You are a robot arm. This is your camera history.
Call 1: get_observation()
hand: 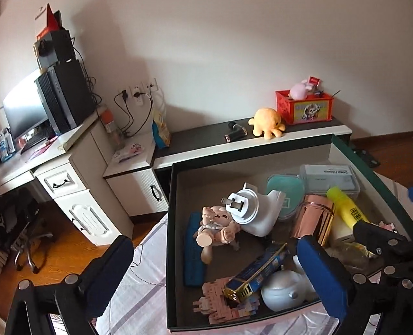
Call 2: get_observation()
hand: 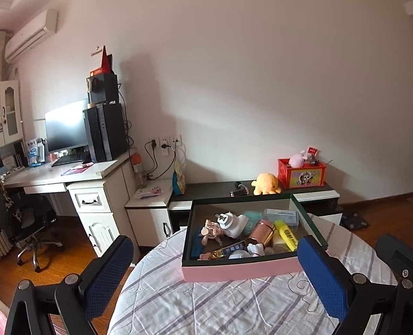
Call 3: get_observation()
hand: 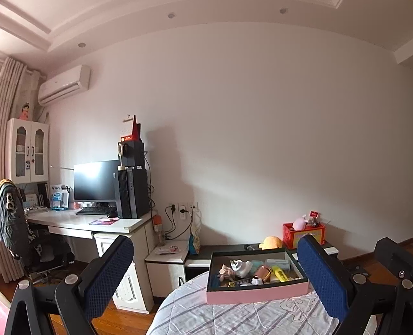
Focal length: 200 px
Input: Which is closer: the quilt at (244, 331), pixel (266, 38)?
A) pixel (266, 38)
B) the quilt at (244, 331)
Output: B
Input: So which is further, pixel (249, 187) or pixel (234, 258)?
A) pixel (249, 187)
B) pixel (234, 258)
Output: A
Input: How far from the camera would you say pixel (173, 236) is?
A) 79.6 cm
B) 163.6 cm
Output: B
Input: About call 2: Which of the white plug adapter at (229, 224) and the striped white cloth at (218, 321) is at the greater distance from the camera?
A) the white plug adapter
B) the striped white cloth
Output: A
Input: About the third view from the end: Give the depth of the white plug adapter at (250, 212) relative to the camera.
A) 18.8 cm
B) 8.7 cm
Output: A
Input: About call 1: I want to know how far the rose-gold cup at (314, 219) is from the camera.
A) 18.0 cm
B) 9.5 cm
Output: A
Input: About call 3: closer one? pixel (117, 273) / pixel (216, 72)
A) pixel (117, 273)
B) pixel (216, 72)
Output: A
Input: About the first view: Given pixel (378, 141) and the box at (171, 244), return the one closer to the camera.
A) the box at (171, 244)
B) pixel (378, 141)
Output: A
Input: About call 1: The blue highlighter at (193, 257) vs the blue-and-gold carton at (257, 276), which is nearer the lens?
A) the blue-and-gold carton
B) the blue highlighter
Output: A
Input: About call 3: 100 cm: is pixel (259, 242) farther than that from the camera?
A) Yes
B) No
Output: A
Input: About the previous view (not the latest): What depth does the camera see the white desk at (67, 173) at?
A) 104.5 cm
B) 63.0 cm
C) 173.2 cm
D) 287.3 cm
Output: A
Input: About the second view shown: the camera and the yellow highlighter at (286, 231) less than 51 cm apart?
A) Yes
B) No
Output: A
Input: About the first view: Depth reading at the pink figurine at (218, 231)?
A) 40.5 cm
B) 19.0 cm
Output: B
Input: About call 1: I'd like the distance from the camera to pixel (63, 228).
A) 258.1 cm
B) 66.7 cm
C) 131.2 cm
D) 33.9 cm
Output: C
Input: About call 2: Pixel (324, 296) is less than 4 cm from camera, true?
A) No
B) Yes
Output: A
